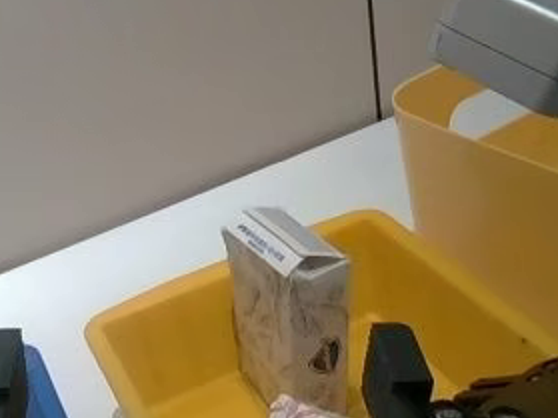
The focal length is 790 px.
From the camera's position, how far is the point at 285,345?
38.4 cm

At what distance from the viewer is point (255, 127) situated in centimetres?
67.3

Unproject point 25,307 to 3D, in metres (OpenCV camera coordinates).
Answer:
(-0.180, 0.069, 0.537)

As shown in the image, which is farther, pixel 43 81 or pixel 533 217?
pixel 43 81

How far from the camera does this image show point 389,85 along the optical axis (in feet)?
2.415

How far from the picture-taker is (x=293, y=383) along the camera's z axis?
391 millimetres

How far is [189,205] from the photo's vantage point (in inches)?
25.49

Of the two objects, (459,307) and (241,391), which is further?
(241,391)

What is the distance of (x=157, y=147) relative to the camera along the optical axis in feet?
2.053

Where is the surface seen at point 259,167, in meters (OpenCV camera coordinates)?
(-0.019, -0.036, 0.694)

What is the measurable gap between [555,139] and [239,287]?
0.281 meters

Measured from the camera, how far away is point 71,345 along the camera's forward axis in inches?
19.60

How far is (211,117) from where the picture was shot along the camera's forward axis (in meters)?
0.643

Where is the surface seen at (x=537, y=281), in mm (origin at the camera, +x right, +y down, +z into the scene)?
(133, 38, 432)

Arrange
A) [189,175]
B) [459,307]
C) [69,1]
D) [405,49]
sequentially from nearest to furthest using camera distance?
[459,307]
[69,1]
[189,175]
[405,49]

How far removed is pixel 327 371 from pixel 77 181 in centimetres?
29.1

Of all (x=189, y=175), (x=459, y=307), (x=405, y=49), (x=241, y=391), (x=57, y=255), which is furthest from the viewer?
(x=405, y=49)

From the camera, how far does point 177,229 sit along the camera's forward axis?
616mm

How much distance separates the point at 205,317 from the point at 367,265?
10.1 cm

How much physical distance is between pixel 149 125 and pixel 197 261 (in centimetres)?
11.7

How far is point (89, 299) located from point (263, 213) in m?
0.200

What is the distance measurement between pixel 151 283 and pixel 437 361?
0.705 ft
